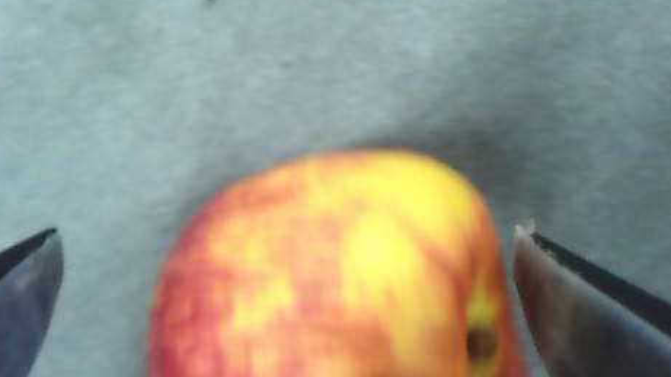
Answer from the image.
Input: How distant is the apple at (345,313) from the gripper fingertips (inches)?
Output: 1.5
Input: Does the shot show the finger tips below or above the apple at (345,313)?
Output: above
